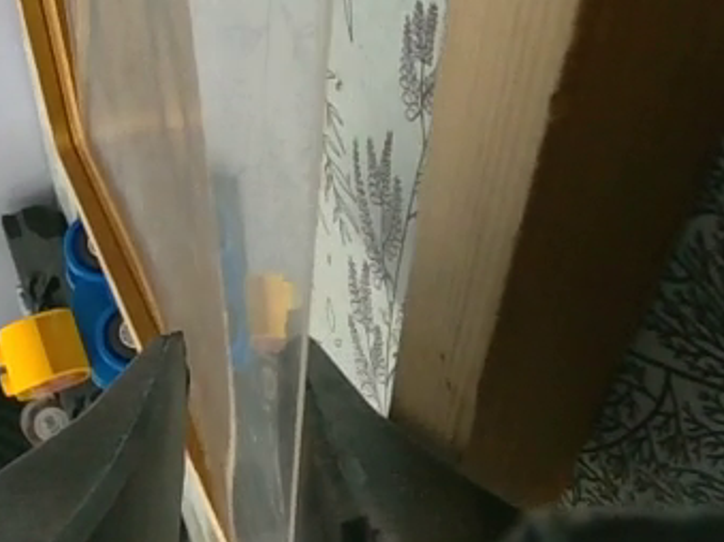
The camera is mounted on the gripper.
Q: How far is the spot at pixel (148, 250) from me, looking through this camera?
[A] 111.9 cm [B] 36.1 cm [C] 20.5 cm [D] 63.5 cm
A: B
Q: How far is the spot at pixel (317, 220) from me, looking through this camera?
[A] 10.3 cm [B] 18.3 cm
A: B
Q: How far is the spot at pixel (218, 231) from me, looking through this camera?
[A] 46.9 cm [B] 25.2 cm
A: B
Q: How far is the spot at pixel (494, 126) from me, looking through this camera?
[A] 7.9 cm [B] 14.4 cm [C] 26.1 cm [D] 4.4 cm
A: A
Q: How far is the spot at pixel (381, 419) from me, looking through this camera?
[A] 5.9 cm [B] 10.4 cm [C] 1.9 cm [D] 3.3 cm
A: B
